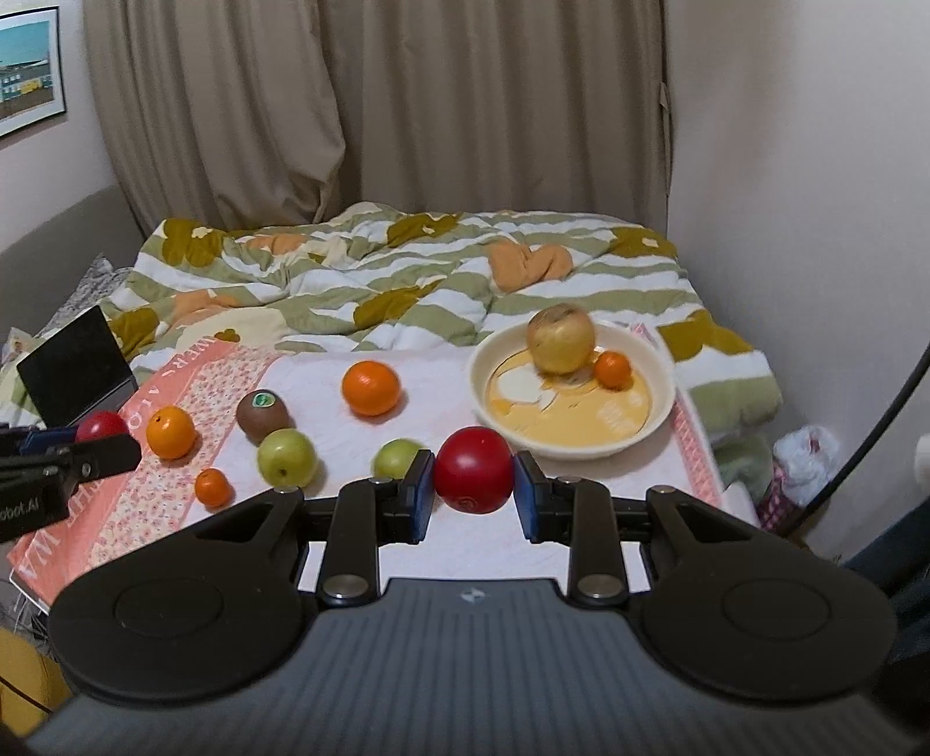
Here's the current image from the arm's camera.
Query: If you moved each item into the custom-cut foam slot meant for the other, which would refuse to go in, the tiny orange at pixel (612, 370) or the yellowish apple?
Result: the yellowish apple
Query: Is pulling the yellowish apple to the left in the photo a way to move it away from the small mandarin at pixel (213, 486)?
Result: no
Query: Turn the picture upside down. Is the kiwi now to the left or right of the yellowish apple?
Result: right
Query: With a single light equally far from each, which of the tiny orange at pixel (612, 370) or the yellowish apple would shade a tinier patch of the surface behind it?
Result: the tiny orange
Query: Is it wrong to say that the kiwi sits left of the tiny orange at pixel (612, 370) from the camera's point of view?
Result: no
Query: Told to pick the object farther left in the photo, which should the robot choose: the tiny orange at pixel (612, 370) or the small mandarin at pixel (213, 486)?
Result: the small mandarin
